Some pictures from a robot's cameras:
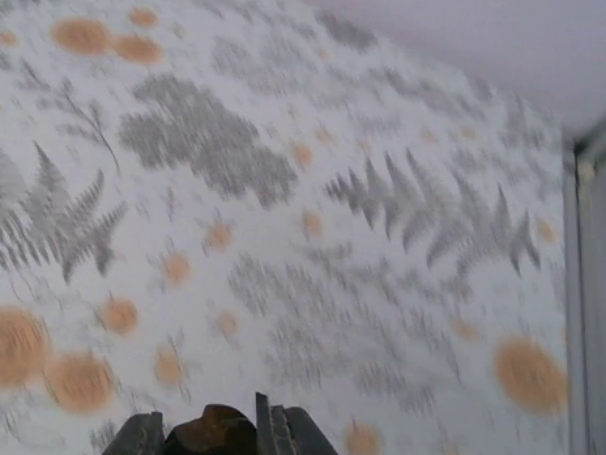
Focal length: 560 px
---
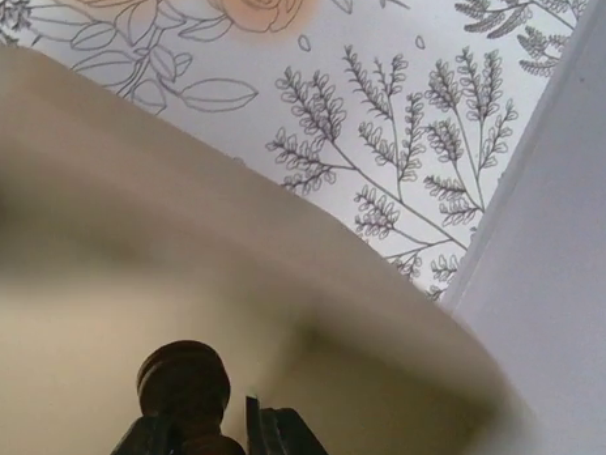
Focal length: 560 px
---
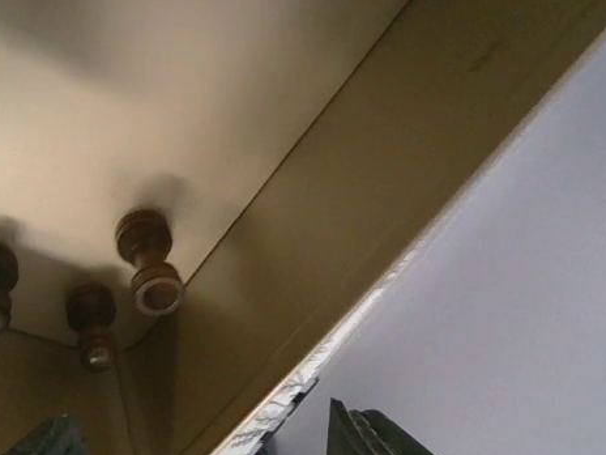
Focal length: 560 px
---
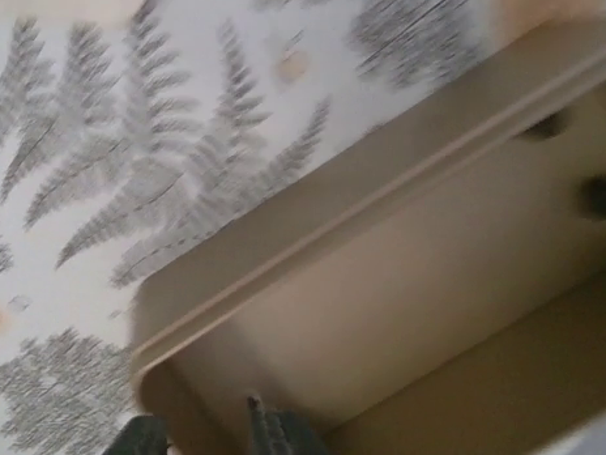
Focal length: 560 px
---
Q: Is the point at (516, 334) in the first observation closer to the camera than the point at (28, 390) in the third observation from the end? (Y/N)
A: N
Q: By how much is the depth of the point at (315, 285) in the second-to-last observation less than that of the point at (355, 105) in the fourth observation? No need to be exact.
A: 0.06m
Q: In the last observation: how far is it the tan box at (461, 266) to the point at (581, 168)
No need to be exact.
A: 0.06m
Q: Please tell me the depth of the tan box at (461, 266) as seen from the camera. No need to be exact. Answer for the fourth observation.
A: 0.23m
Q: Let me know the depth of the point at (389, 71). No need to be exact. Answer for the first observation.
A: 0.48m
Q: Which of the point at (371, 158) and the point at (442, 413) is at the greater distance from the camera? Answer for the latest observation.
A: the point at (442, 413)
